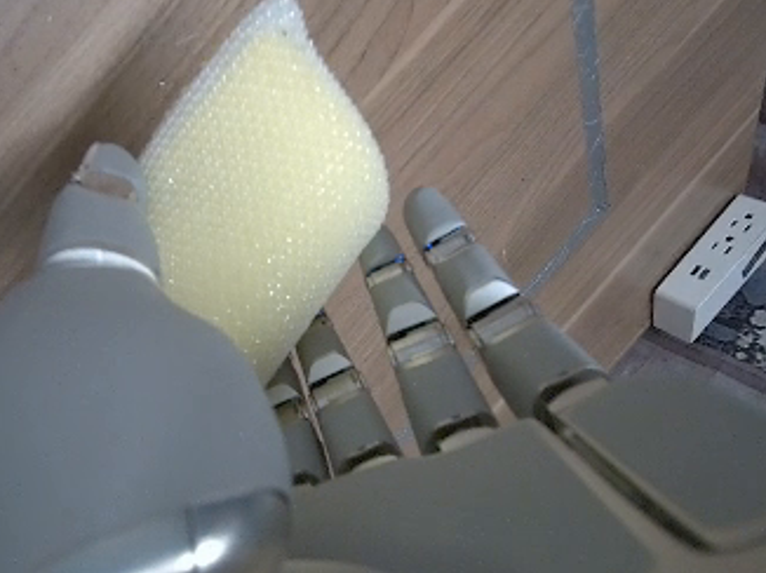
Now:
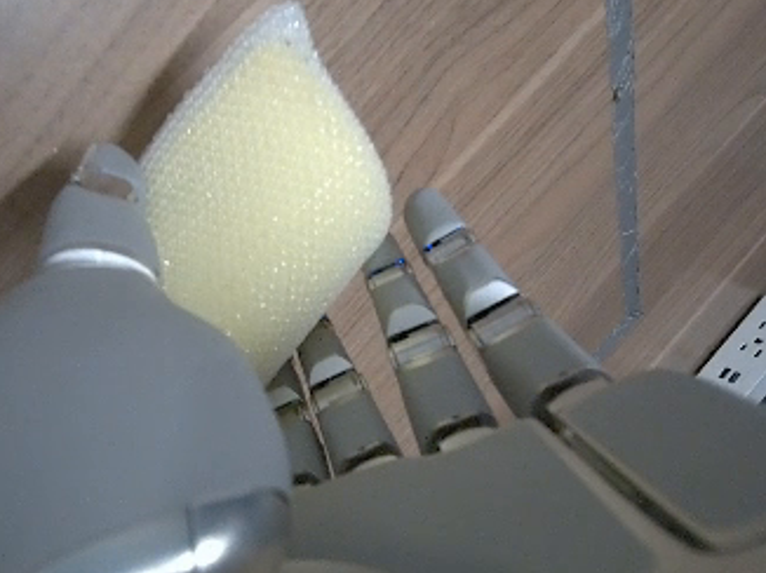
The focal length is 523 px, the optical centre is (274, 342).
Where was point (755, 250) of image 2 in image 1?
[727, 147]
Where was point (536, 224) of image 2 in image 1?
[499, 109]
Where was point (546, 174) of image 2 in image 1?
[506, 58]
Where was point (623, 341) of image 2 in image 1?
[592, 234]
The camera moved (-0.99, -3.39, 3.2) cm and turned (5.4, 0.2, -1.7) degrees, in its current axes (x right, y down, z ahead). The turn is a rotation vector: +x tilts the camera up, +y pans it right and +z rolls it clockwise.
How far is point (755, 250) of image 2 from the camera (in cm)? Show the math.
Match in image 1: (727, 147)
Lens distortion: small, but non-square pixels can throw off triangulation
Depth by eye ~ 49.2 cm
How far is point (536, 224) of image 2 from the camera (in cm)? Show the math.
Match in image 1: (499, 109)
Lens distortion: small, but non-square pixels can throw off triangulation
Depth by eye ~ 29.1 cm
